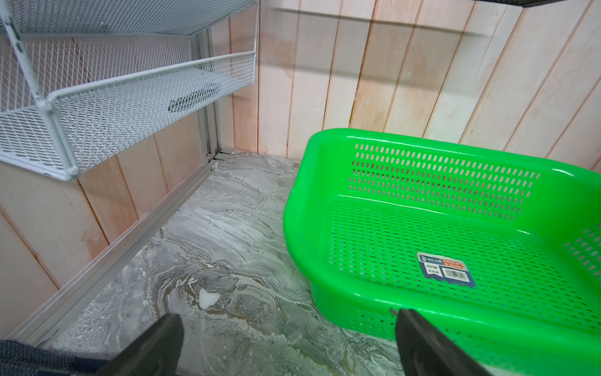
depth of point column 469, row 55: 37.1 cm
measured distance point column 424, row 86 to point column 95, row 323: 52.1 cm
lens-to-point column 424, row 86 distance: 40.0 cm
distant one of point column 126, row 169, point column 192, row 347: point column 126, row 169
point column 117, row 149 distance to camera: 15.9 cm
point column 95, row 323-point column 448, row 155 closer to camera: point column 95, row 323
